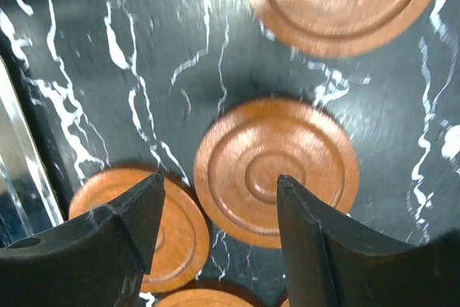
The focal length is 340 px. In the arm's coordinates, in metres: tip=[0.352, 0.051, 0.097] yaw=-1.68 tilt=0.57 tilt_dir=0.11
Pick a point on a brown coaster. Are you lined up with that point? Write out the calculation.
Brown coaster: at (275, 137)
Where the gripper would land: (237, 133)
Gap right in the picture ≈ 0.023 m
Gap up in the picture ≈ -0.002 m
Picture right, in the arm's axes = (cos(yaw), sin(yaw)) = (cos(-1.68), sin(-1.68)) = (-0.109, -0.994)
Picture up, in the arm's axes = (-sin(yaw), cos(yaw)) = (0.994, -0.109)
Move = gap right * picture right + gap up * picture up = 0.023 * (-0.109, -0.994) + (-0.002) * (0.994, -0.109) = (-0.004, -0.023) m
New position = tip + move = (0.352, 0.051) + (-0.004, -0.023) = (0.348, 0.028) m
Length of the move = sqrt((-0.004)^2 + (-0.023)^2) = 0.023 m
Lined up (within 0.02 m)? 0.023 >= 0.02, so no
